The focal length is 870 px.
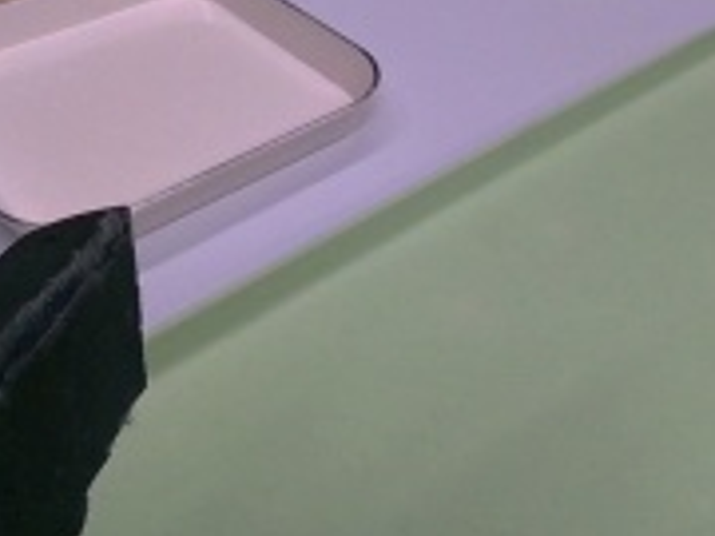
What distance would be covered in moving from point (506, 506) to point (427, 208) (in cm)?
10.7

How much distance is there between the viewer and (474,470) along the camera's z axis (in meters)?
0.23

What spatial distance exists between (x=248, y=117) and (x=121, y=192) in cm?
6.2

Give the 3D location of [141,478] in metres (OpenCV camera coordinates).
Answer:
(-0.054, 0.053, 0.224)

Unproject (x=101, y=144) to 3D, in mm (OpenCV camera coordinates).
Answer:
(-97, -47, 328)

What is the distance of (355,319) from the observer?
0.26 m

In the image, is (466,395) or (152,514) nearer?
(152,514)

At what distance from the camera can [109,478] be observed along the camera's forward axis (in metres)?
0.22

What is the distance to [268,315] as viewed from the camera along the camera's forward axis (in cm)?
26.1

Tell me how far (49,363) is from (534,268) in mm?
220

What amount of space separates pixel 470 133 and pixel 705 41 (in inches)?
4.69

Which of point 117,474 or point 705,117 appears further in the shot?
point 705,117

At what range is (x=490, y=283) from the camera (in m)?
0.27

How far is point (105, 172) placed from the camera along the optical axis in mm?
317

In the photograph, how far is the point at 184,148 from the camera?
32.6 centimetres

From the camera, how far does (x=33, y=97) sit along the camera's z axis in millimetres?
349

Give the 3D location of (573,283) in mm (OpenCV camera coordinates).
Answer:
(69, 5, 273)

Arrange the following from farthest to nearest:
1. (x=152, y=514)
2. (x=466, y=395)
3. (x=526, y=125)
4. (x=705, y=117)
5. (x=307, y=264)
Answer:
(x=705, y=117) → (x=526, y=125) → (x=307, y=264) → (x=466, y=395) → (x=152, y=514)

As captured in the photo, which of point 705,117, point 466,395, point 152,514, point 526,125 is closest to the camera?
point 152,514

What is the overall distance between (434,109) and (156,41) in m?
0.13

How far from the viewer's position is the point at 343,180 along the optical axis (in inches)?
12.39

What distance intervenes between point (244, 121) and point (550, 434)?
17.6 cm

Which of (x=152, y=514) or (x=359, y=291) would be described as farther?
(x=359, y=291)
